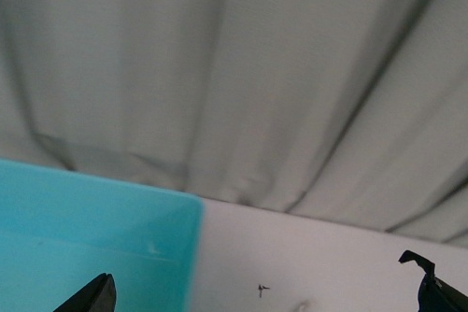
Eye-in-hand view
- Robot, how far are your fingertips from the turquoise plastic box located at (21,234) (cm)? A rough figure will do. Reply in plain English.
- Right now, the turquoise plastic box located at (21,234) is 36 cm from the gripper tips.
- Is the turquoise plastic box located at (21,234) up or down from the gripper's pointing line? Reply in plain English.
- To aim directly at the turquoise plastic box located at (21,234), the end effector must shift, in its own frame, down.
